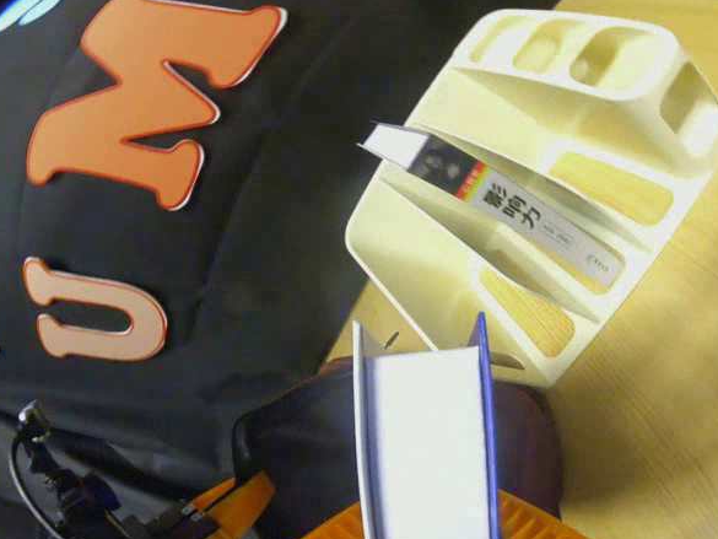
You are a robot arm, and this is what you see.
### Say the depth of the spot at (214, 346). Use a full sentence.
From the viewpoint of this photo, the spot at (214, 346) is 29.9 in away.

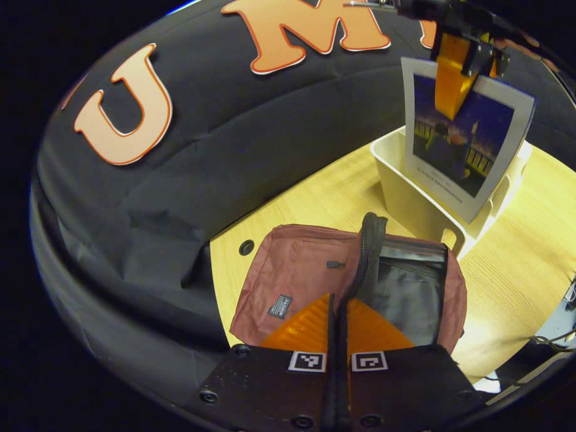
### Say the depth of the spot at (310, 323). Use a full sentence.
From the viewpoint of this photo, the spot at (310, 323) is 4.0 in away.

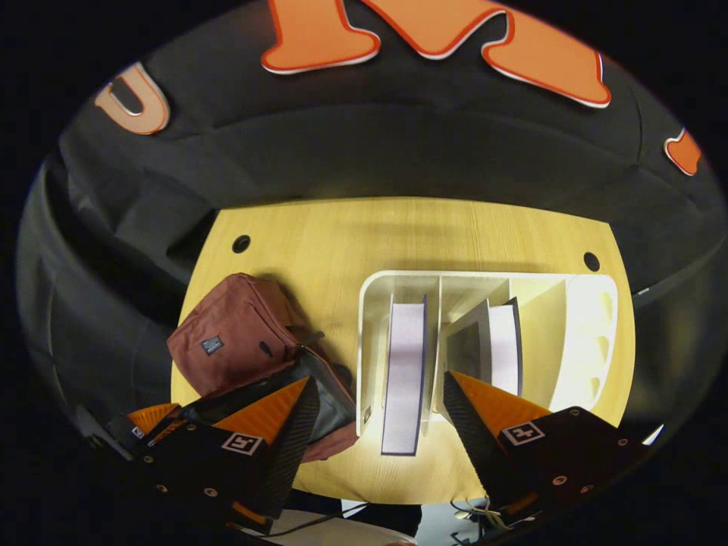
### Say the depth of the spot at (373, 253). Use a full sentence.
From the viewpoint of this photo, the spot at (373, 253) is 18.9 in away.

